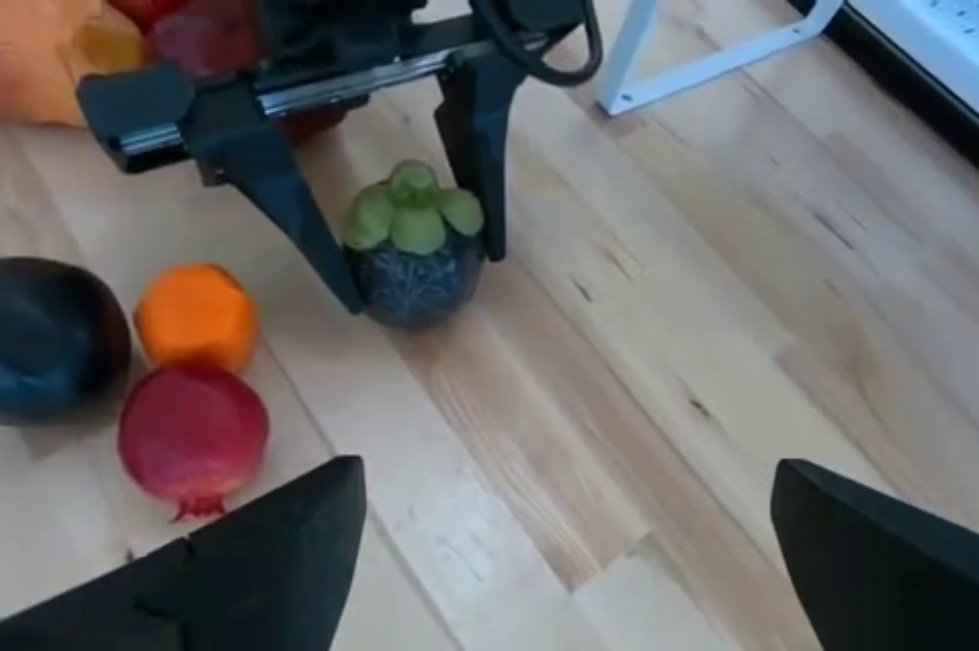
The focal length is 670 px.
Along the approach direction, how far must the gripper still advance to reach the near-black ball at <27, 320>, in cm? ~10.2 cm
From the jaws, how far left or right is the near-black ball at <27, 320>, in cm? left 16.1 cm
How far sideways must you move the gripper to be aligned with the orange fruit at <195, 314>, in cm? left 12.3 cm
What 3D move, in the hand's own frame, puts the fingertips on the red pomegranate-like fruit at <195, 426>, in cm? left 11.0 cm, down 3.3 cm, forward 9.3 cm
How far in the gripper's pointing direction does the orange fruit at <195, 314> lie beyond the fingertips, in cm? ~13.2 cm
